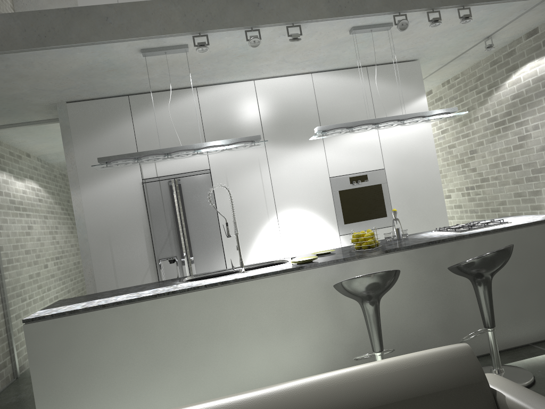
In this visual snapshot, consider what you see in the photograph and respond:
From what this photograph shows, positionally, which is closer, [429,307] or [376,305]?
[376,305]

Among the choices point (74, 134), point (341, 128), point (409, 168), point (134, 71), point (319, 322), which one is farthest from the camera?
point (409, 168)

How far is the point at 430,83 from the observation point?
733cm

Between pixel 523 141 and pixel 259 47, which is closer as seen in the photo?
pixel 259 47

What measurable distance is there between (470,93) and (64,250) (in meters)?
5.86

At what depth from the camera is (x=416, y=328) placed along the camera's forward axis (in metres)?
3.68

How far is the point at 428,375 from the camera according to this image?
1.91 m

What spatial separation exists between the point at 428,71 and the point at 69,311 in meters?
5.49

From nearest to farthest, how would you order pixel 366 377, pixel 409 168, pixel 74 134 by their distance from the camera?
1. pixel 366 377
2. pixel 74 134
3. pixel 409 168

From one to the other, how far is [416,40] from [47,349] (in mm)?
4585

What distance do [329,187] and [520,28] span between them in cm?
278

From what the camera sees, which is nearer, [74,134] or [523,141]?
[74,134]

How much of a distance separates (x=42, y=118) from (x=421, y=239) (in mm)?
4549

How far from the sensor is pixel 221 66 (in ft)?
16.1

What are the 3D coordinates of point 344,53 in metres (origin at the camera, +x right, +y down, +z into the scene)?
(0.79, -1.65, 5.15)

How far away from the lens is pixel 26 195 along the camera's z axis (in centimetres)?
566

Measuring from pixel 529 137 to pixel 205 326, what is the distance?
15.2ft

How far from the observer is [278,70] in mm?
5335

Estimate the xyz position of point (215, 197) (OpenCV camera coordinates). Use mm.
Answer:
(-651, -76, 5370)

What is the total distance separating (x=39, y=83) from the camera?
4477 millimetres

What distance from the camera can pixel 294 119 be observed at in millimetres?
5564

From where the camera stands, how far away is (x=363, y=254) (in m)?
3.64

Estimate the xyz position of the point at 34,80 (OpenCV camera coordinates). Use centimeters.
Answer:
(-221, -115, 438)
